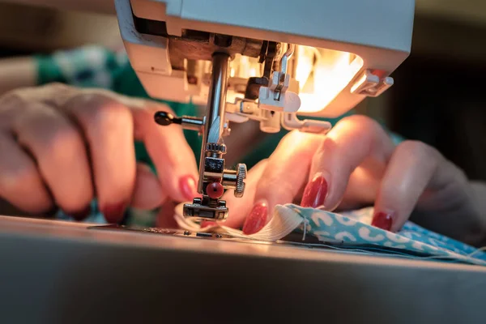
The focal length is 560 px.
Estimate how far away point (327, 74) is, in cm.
28.3
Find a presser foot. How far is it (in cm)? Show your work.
Pixel: (206, 209)
Opposite edges: (183, 208), (228, 210)
Apparent size = √((228 − 183)² + (210 − 208)²) = 45 px
Physical size ≈ 1.9 cm
Distance from the camera = focal length × physical size / apparent size = 560 × 1.9 / 45 = 23.6 cm
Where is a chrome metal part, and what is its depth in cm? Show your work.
Pixel: (214, 109)
Opposite edges: (201, 192), (223, 54)
Apparent size = √((223 − 201)² + (192 − 54)²) = 140 px
Physical size ≈ 6.3 cm
Distance from the camera = focal length × physical size / apparent size = 560 × 6.3 / 140 = 25.2 cm
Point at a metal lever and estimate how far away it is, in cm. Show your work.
Pixel: (179, 121)
Opposite edges: (154, 117), (203, 125)
Apparent size = √((203 − 154)² + (125 − 117)²) = 50 px
Physical size ≈ 2.3 cm
Distance from the camera = focal length × physical size / apparent size = 560 × 2.3 / 50 = 25.8 cm
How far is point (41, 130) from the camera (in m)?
0.302
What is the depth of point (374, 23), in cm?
23.4
